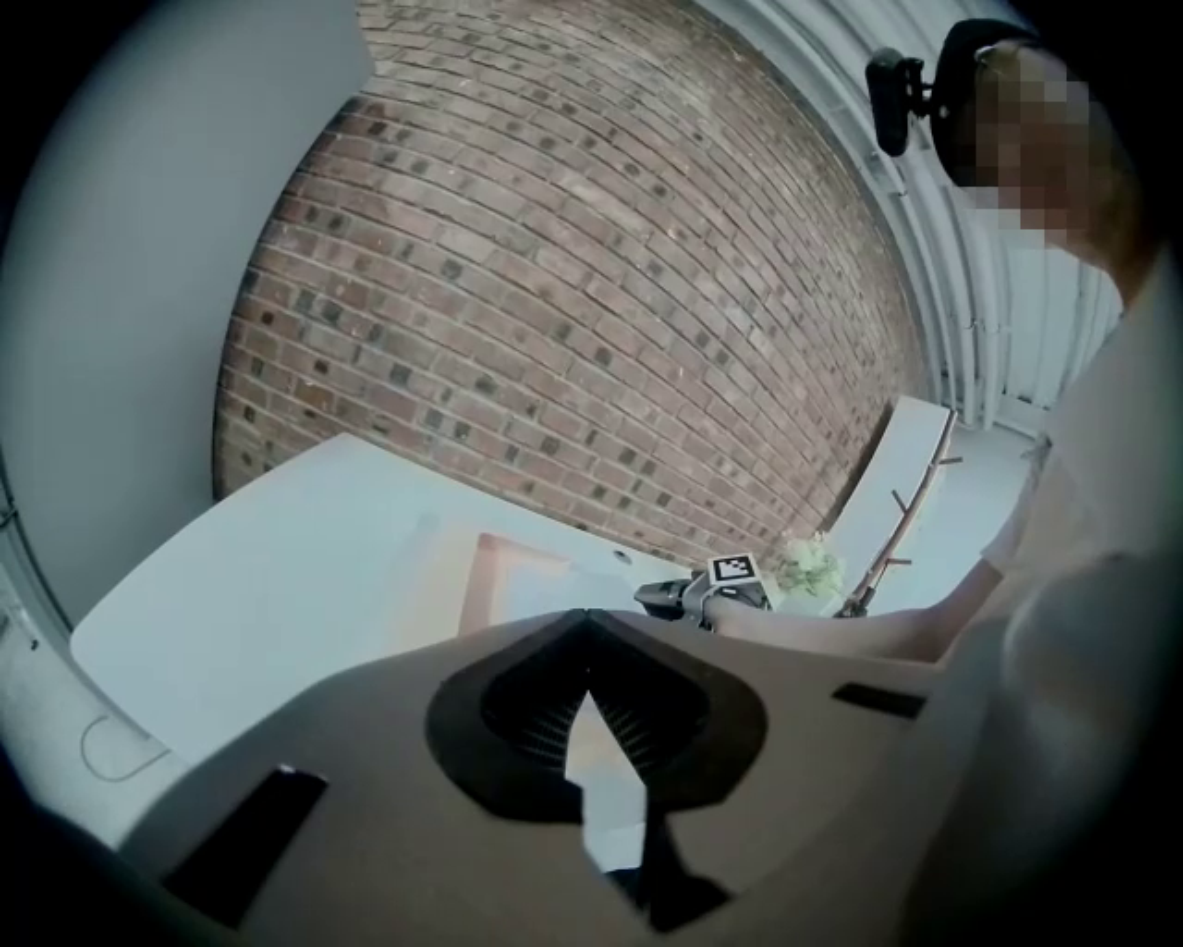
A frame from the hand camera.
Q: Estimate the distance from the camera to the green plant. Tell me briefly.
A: The green plant sits about 475 mm away.
